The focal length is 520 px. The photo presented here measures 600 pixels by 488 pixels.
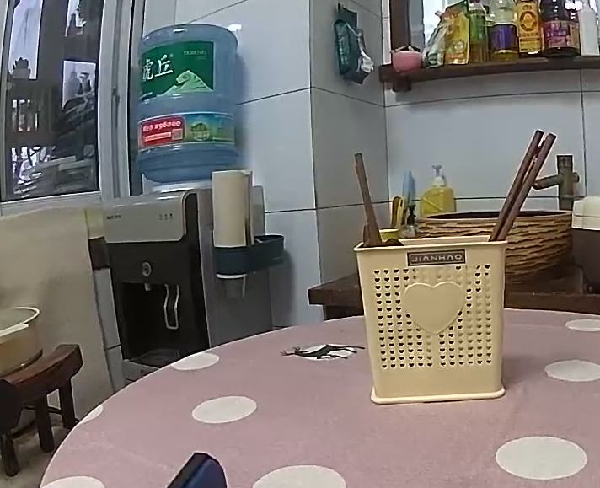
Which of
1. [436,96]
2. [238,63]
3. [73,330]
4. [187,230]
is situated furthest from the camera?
[436,96]

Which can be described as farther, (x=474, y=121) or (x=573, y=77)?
(x=474, y=121)

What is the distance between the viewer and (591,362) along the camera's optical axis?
507 millimetres

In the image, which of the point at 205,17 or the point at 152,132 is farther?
the point at 205,17

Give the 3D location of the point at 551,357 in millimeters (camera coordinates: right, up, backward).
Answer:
(289, -131, -539)

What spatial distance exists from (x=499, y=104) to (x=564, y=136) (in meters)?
0.203

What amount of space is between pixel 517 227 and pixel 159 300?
82.7 cm

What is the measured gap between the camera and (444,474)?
333 mm

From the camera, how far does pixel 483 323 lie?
0.451m

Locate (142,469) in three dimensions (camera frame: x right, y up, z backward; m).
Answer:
(-0.142, -0.181, -0.397)

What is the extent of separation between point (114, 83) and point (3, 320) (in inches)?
30.63

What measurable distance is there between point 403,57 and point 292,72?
0.350 m

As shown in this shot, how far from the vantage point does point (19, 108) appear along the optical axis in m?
1.188

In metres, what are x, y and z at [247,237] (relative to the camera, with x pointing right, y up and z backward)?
(-0.116, 0.016, -1.132)

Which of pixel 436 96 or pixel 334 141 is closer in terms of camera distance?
pixel 334 141

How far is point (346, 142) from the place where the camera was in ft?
4.454

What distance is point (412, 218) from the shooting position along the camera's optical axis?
1.437 meters

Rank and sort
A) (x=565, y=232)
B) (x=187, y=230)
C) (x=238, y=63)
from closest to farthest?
(x=565, y=232)
(x=187, y=230)
(x=238, y=63)

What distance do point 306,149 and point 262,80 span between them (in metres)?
0.233

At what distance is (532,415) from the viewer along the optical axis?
1.318 feet

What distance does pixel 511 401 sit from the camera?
439mm

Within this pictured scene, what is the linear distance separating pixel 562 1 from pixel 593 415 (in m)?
1.149

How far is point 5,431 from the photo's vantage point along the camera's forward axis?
16.0 centimetres
